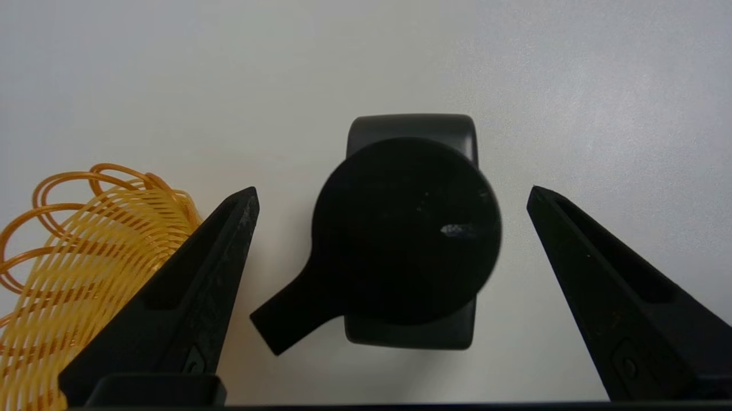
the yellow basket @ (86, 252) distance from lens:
0.19 m
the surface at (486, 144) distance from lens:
0.19 m
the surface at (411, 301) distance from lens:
0.06 m
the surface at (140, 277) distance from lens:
0.21 m
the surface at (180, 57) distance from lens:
0.23 m
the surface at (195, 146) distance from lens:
0.22 m
